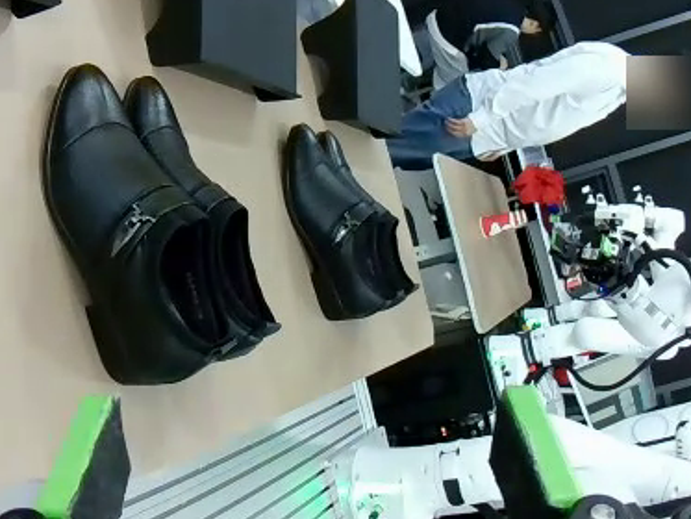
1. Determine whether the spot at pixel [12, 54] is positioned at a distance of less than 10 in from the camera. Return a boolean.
false
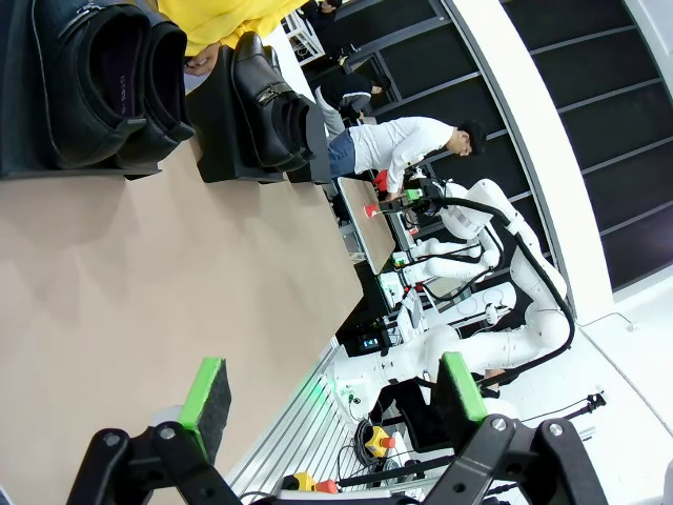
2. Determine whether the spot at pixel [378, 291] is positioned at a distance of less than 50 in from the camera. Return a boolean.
false
